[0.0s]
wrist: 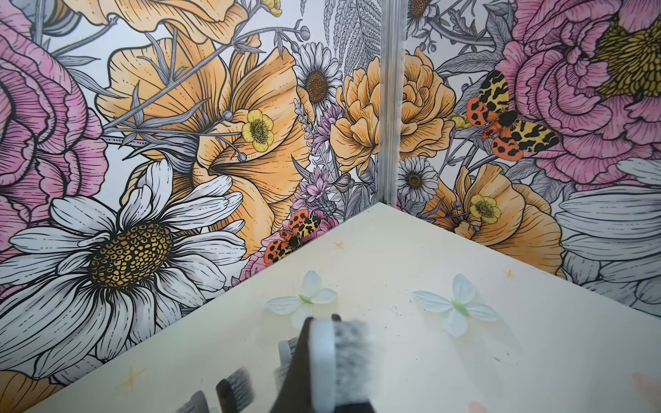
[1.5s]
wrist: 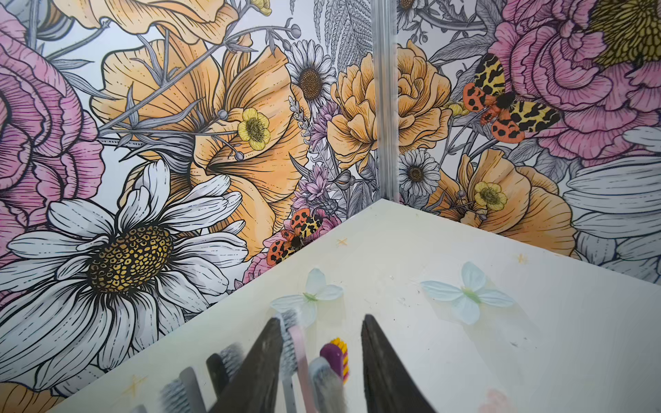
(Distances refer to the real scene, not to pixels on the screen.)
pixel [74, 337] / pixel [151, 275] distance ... 10 cm
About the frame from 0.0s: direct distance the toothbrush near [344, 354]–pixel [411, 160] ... 60 cm
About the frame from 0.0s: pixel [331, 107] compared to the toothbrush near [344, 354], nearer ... the toothbrush near [344, 354]
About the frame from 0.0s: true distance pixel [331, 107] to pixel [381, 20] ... 22 cm
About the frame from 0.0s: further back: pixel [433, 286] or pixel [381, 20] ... pixel [381, 20]
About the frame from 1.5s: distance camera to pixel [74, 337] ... 31 cm
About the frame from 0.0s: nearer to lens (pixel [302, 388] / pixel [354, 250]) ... pixel [302, 388]
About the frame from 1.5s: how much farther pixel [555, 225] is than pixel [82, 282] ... 13 cm
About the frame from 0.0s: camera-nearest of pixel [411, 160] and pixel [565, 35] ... pixel [565, 35]
